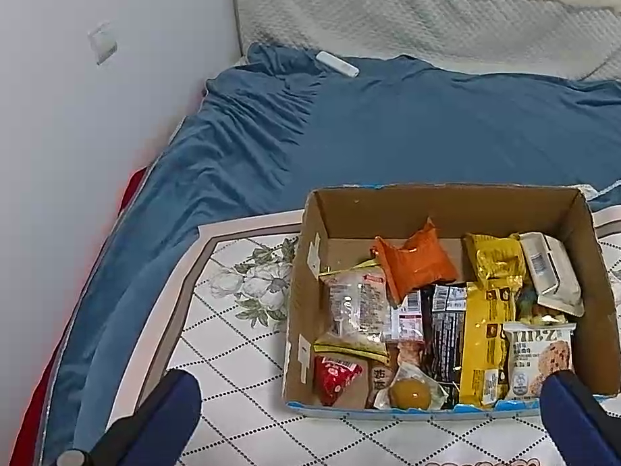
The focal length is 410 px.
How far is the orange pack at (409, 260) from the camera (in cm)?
49.8
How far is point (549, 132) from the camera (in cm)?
111.9
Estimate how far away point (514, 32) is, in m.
1.286
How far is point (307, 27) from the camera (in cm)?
136.9
